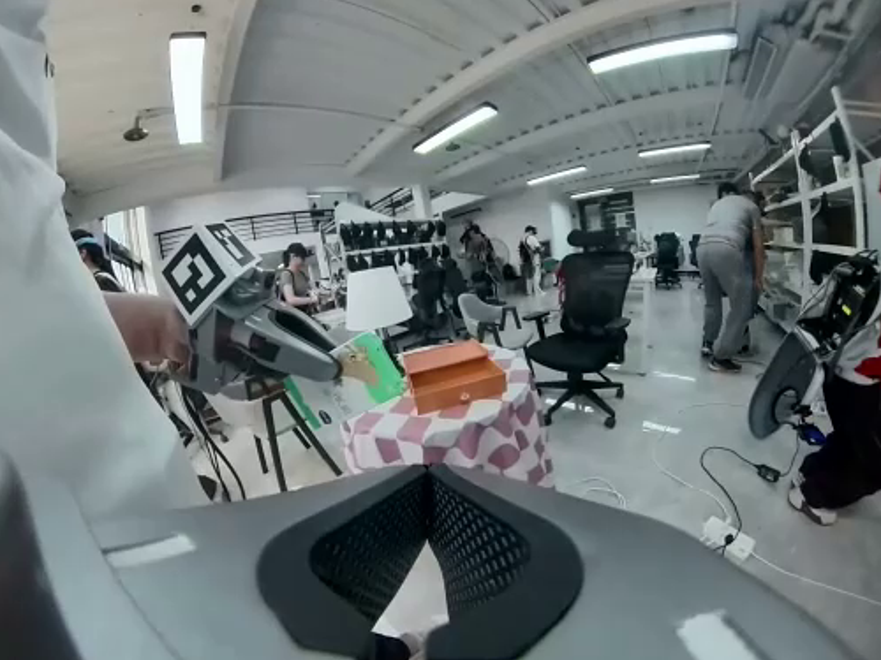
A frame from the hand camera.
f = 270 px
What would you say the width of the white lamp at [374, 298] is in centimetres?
About 17.4 cm.
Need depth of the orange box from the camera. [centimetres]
About 76.2 cm.
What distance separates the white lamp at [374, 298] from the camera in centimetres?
About 77.7 cm.
